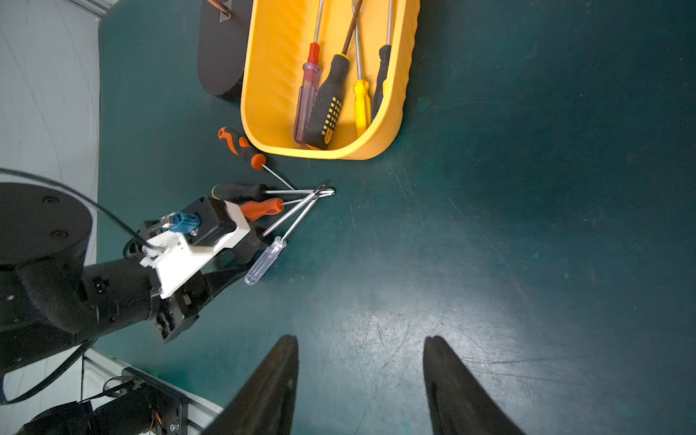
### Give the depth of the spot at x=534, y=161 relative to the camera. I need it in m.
Approximately 0.197 meters.

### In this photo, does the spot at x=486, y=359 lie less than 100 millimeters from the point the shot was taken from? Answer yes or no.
No.

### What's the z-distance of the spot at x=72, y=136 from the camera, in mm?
Approximately 533 millimeters.

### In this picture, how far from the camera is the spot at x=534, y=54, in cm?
Approximately 20.1 centimeters.

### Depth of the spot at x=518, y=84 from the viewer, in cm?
Approximately 20.5 centimeters.

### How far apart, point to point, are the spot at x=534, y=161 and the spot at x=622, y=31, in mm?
Approximately 101 millimeters.

